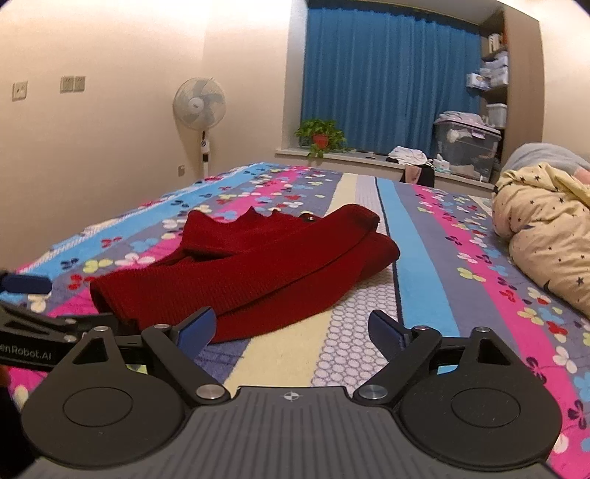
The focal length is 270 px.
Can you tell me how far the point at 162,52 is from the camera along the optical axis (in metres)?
1.530

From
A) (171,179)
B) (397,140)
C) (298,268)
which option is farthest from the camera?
(397,140)

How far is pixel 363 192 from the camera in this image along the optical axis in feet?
4.108

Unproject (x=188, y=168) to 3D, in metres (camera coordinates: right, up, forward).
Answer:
(-0.923, 0.698, 2.284)

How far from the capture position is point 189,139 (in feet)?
6.994

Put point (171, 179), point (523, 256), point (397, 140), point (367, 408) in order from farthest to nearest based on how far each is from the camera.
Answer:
point (397, 140) > point (171, 179) > point (523, 256) > point (367, 408)

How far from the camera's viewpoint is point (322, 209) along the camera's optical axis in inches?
37.27

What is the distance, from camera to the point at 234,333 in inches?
13.97

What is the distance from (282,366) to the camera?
31.7cm

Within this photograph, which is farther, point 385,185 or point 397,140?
point 397,140

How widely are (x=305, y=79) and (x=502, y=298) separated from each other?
273.9 centimetres

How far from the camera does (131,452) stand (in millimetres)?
34

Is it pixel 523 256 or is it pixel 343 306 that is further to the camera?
pixel 523 256

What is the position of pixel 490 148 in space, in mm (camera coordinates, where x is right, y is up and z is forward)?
(1654, 816, 1756)

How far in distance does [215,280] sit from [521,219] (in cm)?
84.8

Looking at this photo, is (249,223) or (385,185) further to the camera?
(385,185)

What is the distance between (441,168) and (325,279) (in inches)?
80.02

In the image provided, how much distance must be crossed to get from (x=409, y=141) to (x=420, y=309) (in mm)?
2486

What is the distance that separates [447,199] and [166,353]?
1593 mm

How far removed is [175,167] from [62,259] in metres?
1.839

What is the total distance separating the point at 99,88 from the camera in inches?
45.13

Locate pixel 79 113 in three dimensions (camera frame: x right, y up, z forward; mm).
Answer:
(-1195, 752, 1074)

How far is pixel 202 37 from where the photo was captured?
6.141 feet
